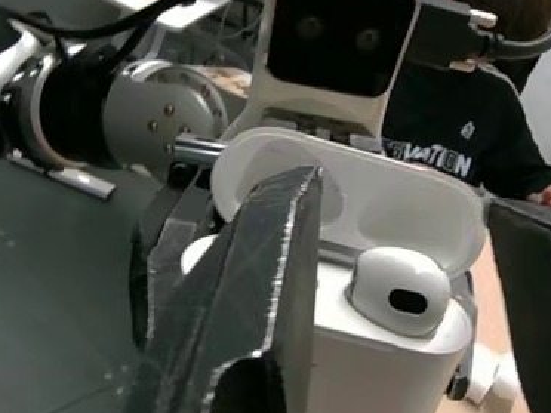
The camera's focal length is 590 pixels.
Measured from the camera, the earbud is 10.9 centimeters away.
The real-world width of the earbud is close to 1.8 centimeters.
